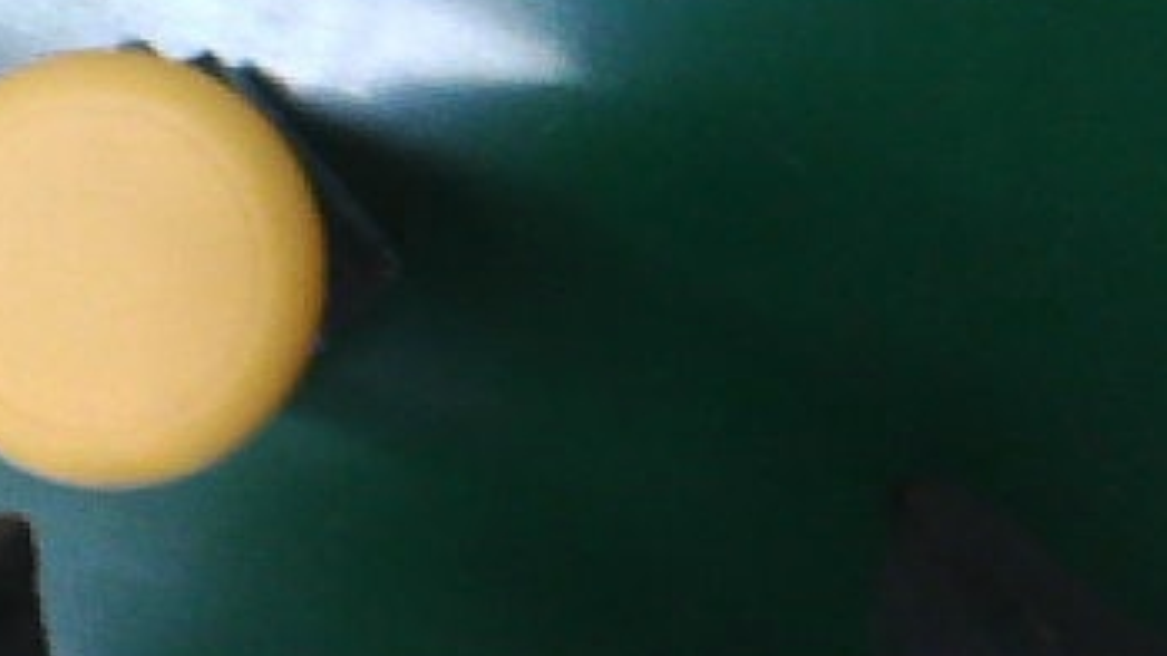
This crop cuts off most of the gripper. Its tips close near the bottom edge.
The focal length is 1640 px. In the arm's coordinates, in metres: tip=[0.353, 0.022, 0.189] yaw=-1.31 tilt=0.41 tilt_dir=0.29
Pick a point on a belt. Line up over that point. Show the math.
Belt: at (794, 256)
Spot straight below the gripper: (491, 459)
Error right in the picture ≈ 0.040 m
Error up in the picture ≈ 0.027 m
Picture right, in the arm's axes = (cos(yaw), sin(yaw)) = (cos(-1.31), sin(-1.31)) = (0.258, -0.966)
Picture up, in the arm's axes = (-sin(yaw), cos(yaw)) = (0.966, 0.258)
Move = error right * picture right + error up * picture up = 0.040 * (0.258, -0.966) + 0.027 * (0.966, 0.258) = (0.036, -0.032) m
Target = tip + move = (0.353, 0.022) + (0.036, -0.032) = (0.389, -0.010) m
Distance to move = sqrt(0.036^2 + (-0.032)^2) = 0.048 m
Lined up before moving (within 0.02 m)? 0.048 >= 0.02, so no
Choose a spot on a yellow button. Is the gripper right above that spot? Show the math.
Yellow button: at (108, 269)
Spot straight below the gripper: (491, 459)
Error right in the picture ≈ -0.032 m
Error up in the picture ≈ 0.026 m
Picture right, in the arm's axes = (cos(yaw), sin(yaw)) = (cos(-1.31), sin(-1.31)) = (0.258, -0.966)
Picture up, in the arm's axes = (-sin(yaw), cos(yaw)) = (0.966, 0.258)
Move = error right * picture right + error up * picture up = -0.032 * (0.258, -0.966) + 0.026 * (0.966, 0.258) = (0.017, 0.038) m
Target = tip + move = (0.353, 0.022) + (0.017, 0.038) = (0.370, 0.060) m
Distance to move = sqrt(0.017^2 + 0.038^2) = 0.042 m
Lined up (within 0.02 m)? 0.042 >= 0.02, so no
